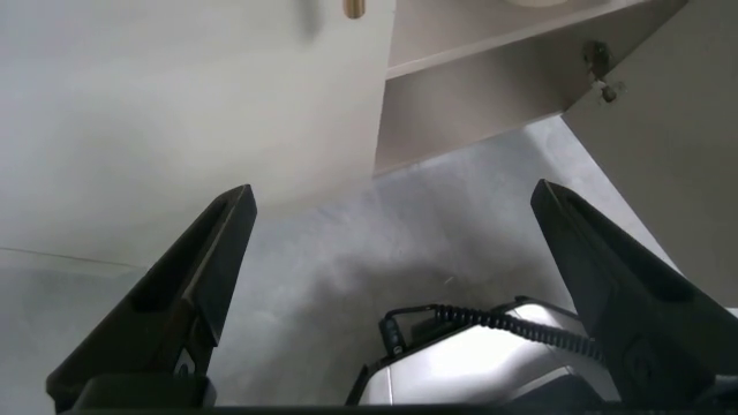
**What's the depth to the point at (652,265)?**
86 millimeters

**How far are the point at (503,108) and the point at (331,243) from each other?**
391 millimeters

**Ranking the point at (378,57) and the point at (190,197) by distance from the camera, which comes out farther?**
the point at (190,197)

